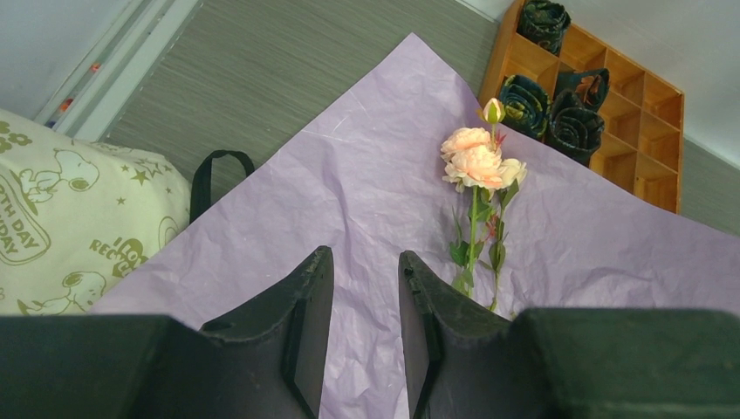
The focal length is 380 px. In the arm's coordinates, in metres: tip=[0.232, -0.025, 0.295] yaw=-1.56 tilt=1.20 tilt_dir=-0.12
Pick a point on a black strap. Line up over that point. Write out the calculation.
Black strap: pixel (202, 178)
Spot straight below the gripper: (283, 304)
Offset right in the image ≈ -0.093 m
Offset up in the image ≈ 0.119 m
Image right, in the arm's axes = (cos(yaw), sin(yaw)) = (cos(-1.56), sin(-1.56)) = (0.011, -1.000)
Image up, in the arm's axes = (-sin(yaw), cos(yaw)) = (1.000, 0.011)
Move = offset right * image right + offset up * image up = -0.093 * (0.011, -1.000) + 0.119 * (1.000, 0.011) = (0.118, 0.094) m
New position = tip + move = (0.232, -0.025) + (0.118, 0.094) = (0.350, 0.069) m
Distance to move = sqrt(0.118^2 + 0.094^2) = 0.151 m
Already lined up (within 0.02 m)? 0.151 >= 0.02, so no
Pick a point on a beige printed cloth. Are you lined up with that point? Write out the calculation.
Beige printed cloth: pixel (96, 196)
Spot straight below the gripper: (283, 304)
Offset right in the image ≈ -0.159 m
Offset up in the image ≈ 0.072 m
Image right, in the arm's axes = (cos(yaw), sin(yaw)) = (cos(-1.56), sin(-1.56)) = (0.011, -1.000)
Image up, in the arm's axes = (-sin(yaw), cos(yaw)) = (1.000, 0.011)
Move = offset right * image right + offset up * image up = -0.159 * (0.011, -1.000) + 0.072 * (1.000, 0.011) = (0.070, 0.160) m
New position = tip + move = (0.232, -0.025) + (0.070, 0.160) = (0.302, 0.135) m
Distance to move = sqrt(0.070^2 + 0.160^2) = 0.175 m
Lined up (within 0.02 m)? 0.175 >= 0.02, so no
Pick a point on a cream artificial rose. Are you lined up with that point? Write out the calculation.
Cream artificial rose: pixel (474, 165)
Spot straight below the gripper: (283, 304)
Offset right in the image ≈ 0.202 m
Offset up in the image ≈ 0.159 m
Image right, in the arm's axes = (cos(yaw), sin(yaw)) = (cos(-1.56), sin(-1.56)) = (0.011, -1.000)
Image up, in the arm's axes = (-sin(yaw), cos(yaw)) = (1.000, 0.011)
Move = offset right * image right + offset up * image up = 0.202 * (0.011, -1.000) + 0.159 * (1.000, 0.011) = (0.161, -0.200) m
New position = tip + move = (0.232, -0.025) + (0.161, -0.200) = (0.393, -0.225) m
Distance to move = sqrt(0.161^2 + (-0.200)^2) = 0.257 m
Lined up (within 0.02 m)? 0.257 >= 0.02, so no
